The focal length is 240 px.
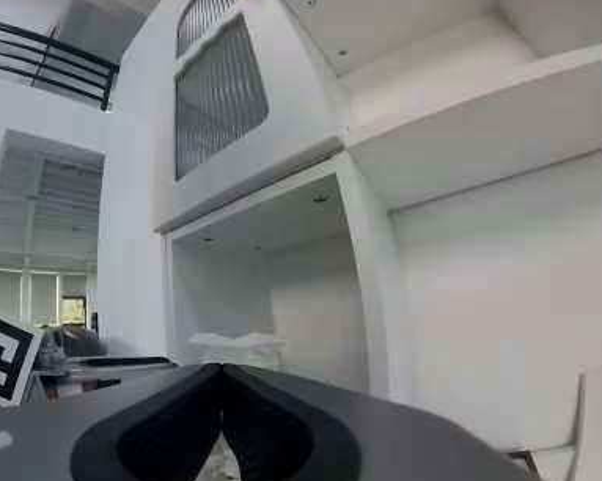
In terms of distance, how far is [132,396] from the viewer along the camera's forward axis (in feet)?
0.20

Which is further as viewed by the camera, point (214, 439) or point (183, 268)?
point (183, 268)

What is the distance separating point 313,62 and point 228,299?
0.37 meters

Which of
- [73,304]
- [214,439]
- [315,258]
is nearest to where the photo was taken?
[214,439]

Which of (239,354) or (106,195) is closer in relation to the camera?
(239,354)

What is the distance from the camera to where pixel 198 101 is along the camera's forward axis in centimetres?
31.4

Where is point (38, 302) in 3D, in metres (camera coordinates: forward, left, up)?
(2.807, 5.135, -1.338)

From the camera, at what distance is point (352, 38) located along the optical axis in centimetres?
39.9

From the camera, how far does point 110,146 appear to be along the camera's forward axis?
4.256 feet

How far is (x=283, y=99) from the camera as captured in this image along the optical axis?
22.7 centimetres

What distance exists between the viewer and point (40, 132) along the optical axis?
2.941 feet

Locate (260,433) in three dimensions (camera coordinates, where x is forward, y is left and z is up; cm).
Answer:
(7.7, 1.1, -7.5)

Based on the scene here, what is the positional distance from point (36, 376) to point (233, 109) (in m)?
0.34

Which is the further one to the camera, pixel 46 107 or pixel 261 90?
pixel 46 107

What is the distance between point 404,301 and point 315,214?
0.18 metres

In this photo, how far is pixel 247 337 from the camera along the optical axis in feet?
0.92

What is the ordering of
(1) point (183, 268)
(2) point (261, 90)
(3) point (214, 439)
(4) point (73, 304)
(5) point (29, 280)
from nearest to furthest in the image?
(3) point (214, 439) → (2) point (261, 90) → (1) point (183, 268) → (5) point (29, 280) → (4) point (73, 304)

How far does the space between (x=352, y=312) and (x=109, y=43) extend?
13.786ft

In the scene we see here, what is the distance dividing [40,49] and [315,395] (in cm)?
312.3

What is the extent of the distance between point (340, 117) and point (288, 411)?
24.1 centimetres

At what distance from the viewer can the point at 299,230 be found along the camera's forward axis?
38.6 centimetres

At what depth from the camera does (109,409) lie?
49 mm

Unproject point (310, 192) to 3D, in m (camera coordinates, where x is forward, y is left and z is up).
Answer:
(0.247, -0.011, 0.049)
